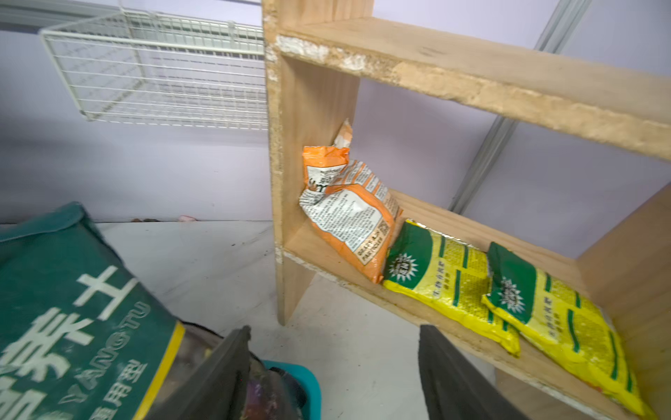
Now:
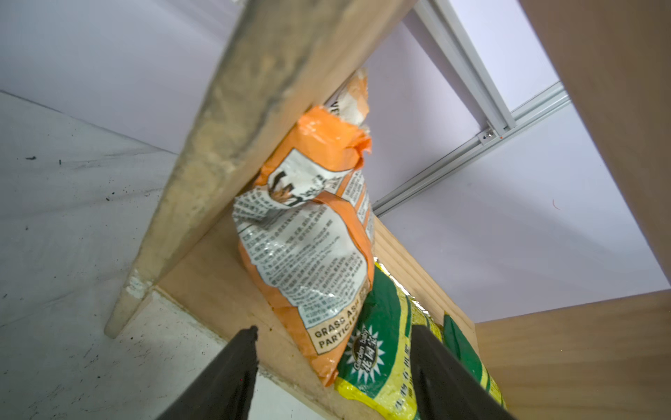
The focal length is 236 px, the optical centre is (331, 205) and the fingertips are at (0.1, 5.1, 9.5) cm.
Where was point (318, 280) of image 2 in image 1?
[348, 223]
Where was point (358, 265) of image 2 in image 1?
[372, 212]
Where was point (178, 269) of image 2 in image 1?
[292, 241]
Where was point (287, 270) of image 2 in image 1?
[330, 222]
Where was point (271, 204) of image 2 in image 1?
[312, 193]
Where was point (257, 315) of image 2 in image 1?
[330, 256]
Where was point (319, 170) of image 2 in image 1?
[320, 169]
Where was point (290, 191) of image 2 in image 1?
[315, 183]
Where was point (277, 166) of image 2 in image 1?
[308, 177]
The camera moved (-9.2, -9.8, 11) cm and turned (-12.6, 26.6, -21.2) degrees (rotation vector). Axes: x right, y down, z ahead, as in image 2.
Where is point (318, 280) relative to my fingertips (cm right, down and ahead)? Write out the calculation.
Match in image 1: (348, 223)
Lens distortion: small
Without the rotation = (348, 223) rotated by (12.6, -26.6, 21.2) degrees = (237, 154)
Disparity in y = 154 - 280 = -126 px
Pixels from centre = 154 - 205 = -51 px
Depth = (focal length * move down - pixels from centre * move ahead) / disparity = (236 * (-9.8) - (-51) * 11) / (-126) = (-2312.8 - (-561)) / (-126) = -1751.8 / (-126) = 13.9 cm
Right of the camera: about -0.7 cm
Down from the camera: about 4.1 cm
Offset = (right, down, depth) - fingertips = (-0.7, 4.1, 13.9) - (0.1, 5.1, 9.5) = (-0.8, -1.0, 4.4) cm
If I closed now, would that point be between the fingertips? no
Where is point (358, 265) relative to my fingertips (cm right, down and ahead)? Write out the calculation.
Match in image 1: (372, 212)
Lens distortion: small
Without the rotation = (372, 212) rotated by (12.6, -26.6, 21.2) degrees = (266, 153)
Disparity in y = 153 - 265 = -112 px
Pixels from centre = 153 - 205 = -52 px
Depth = (focal length * move down - pixels from centre * move ahead) / disparity = (236 * (-9.8) - (-52) * 11) / (-112) = (-2312.8 - (-572)) / (-112) = -1740.8 / (-112) = 15.5 cm
Right of the camera: about 1.8 cm
Down from the camera: about 3.7 cm
Offset = (right, down, depth) - fingertips = (1.8, 3.7, 15.5) - (0.1, 5.1, 9.5) = (1.7, -1.4, 6.0) cm
If I closed now, would that point be between the fingertips? no
